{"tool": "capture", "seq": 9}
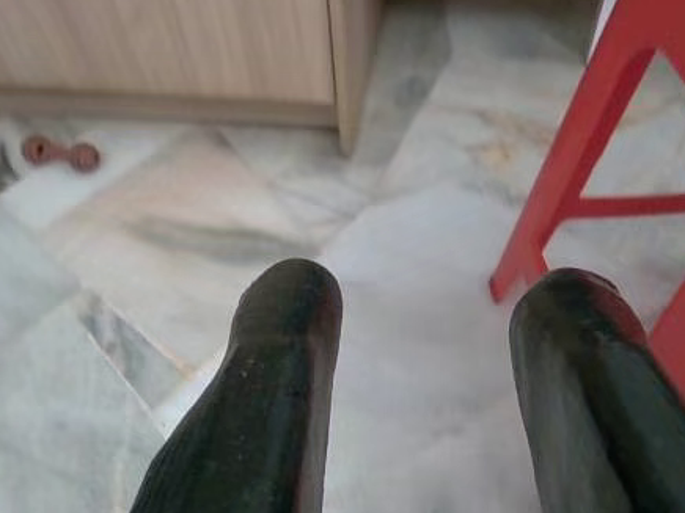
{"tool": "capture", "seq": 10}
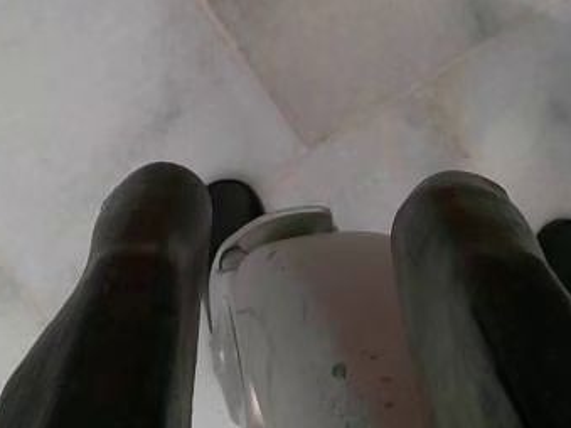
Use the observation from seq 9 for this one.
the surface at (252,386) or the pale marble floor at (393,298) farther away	the pale marble floor at (393,298)
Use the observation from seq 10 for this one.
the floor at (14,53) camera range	24.2 inches
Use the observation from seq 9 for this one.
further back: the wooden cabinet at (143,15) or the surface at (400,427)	the wooden cabinet at (143,15)
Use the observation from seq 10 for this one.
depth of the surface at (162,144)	24.8 inches
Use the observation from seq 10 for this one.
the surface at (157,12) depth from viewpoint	24.5 inches
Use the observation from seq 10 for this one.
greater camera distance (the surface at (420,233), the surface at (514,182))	the surface at (514,182)
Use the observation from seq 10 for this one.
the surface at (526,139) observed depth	25.8 inches
